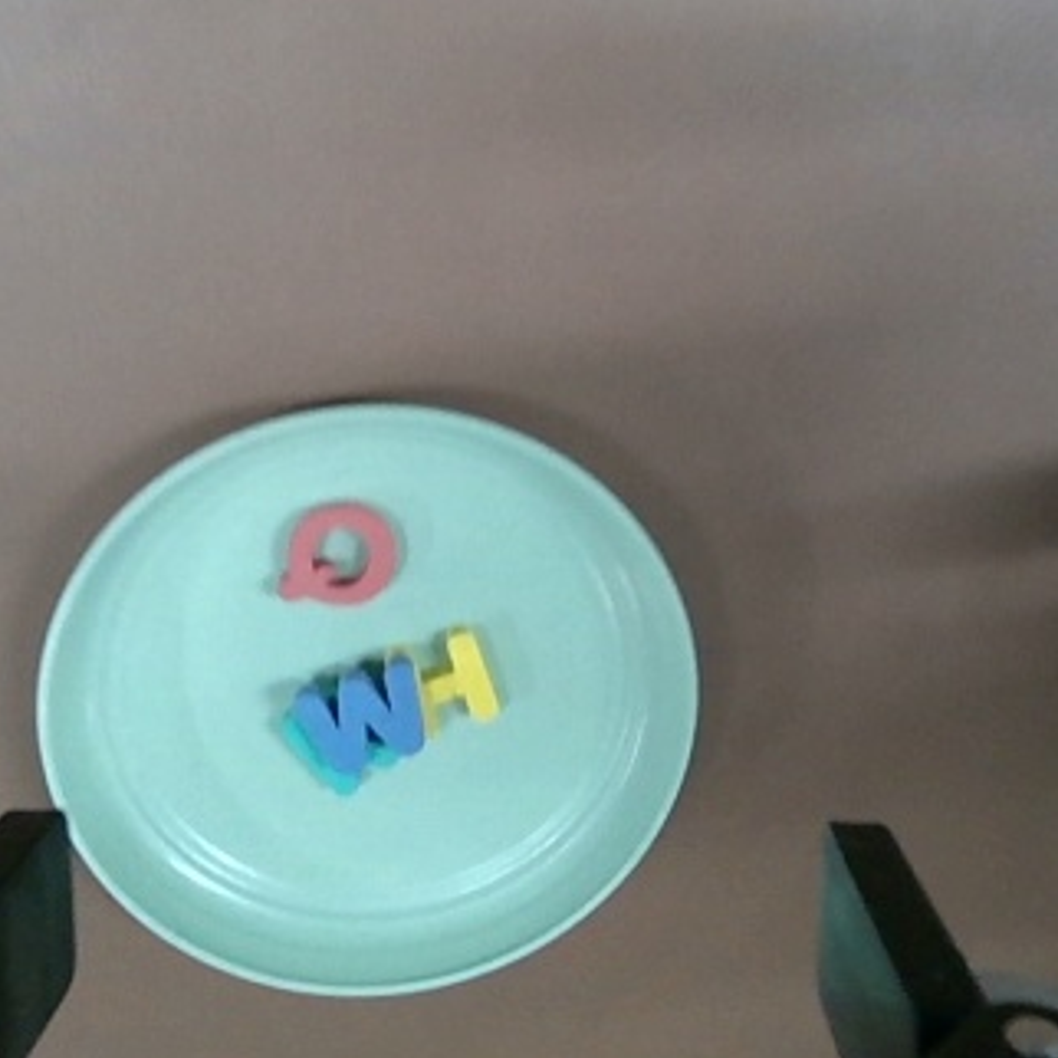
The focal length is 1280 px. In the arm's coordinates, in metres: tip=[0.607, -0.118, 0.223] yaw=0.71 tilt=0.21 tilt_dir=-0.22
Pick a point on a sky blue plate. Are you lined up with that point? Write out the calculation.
Sky blue plate: pixel (478, 849)
Where the gripper would land: (397, 427)
Gap right in the picture ~ 0.020 m
Gap up in the picture ~ -0.150 m
Picture right, in the arm's axes = (cos(yaw), sin(yaw)) = (cos(0.71), sin(0.71)) = (0.758, 0.652)
Picture up, in the arm's axes = (-sin(yaw), cos(yaw)) = (-0.652, 0.758)
Move = gap right * picture right + gap up * picture up = 0.020 * (0.758, 0.652) + (-0.150) * (-0.652, 0.758) = (0.113, -0.101) m
Goal = tip + move = (0.607, -0.118) + (0.113, -0.101) = (0.720, -0.219) m
Length of the move = sqrt(0.113**2 + (-0.101)**2) = 0.152 m
Lined up (within 0.02 m)? 0.152 >= 0.02, so no
